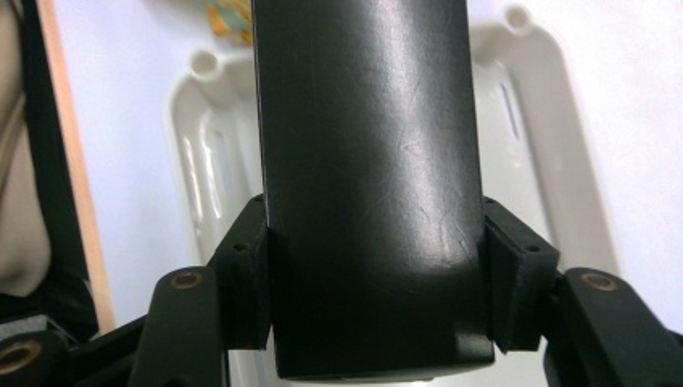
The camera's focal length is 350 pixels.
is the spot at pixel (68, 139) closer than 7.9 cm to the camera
no

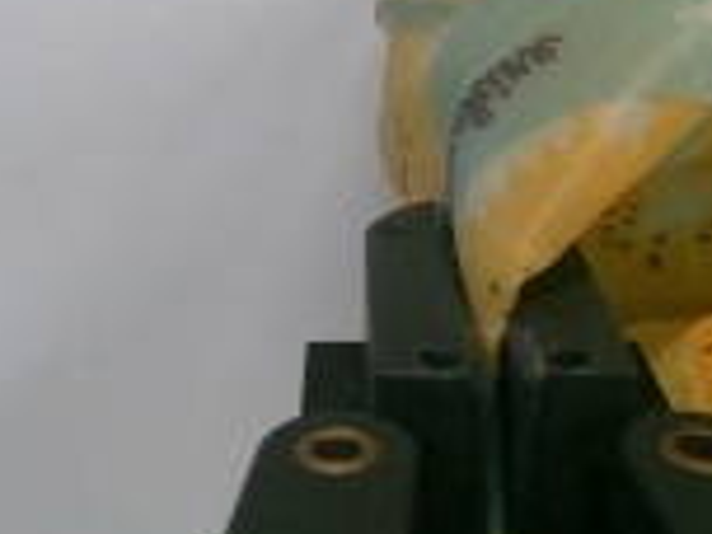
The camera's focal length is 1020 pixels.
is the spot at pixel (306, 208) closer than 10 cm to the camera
no

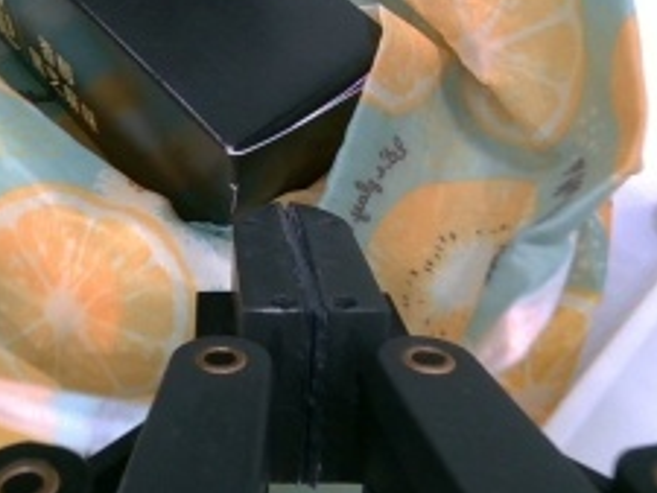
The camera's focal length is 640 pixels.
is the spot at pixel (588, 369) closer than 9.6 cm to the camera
no

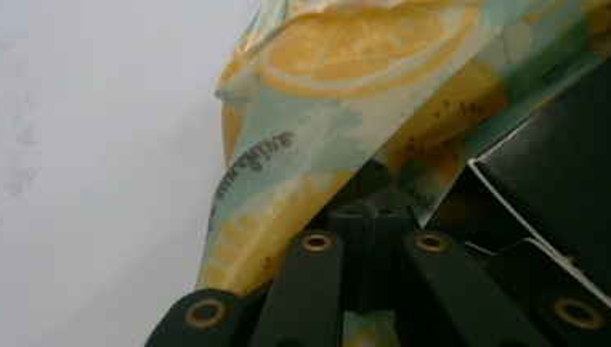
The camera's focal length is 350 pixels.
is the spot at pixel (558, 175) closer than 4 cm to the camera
no

